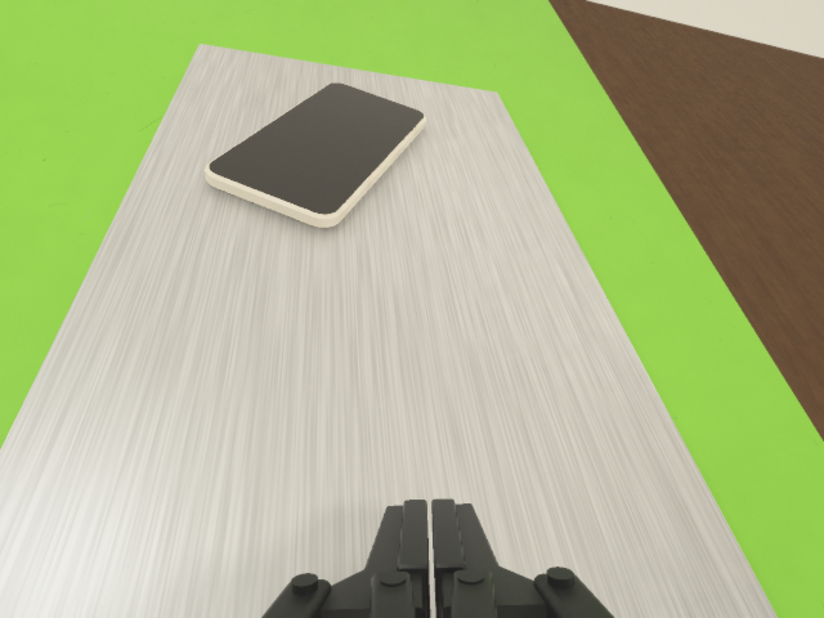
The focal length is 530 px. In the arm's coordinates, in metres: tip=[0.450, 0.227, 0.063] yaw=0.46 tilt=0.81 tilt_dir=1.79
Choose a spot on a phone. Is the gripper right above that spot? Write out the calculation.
Phone: at (318, 155)
Going straight down, the gripper lands at: (405, 570)
Error right in the picture: about -0.050 m
Error up in the picture: about 0.218 m
Picture right, in the arm's axes = (cos(yaw), sin(yaw)) = (cos(0.46), sin(0.46)) = (0.896, 0.444)
Picture up, in the arm's axes = (-sin(yaw), cos(yaw)) = (-0.444, 0.896)
Move = error right * picture right + error up * picture up = -0.050 * (0.896, 0.444) + 0.218 * (-0.444, 0.896) = (-0.142, 0.173) m
Target = tip + move = (0.450, 0.227) + (-0.142, 0.173) = (0.308, 0.400) m
Length of the move = sqrt((-0.142)^2 + 0.173^2) = 0.224 m
Lined up (within 0.02 m)? 0.224 >= 0.02, so no
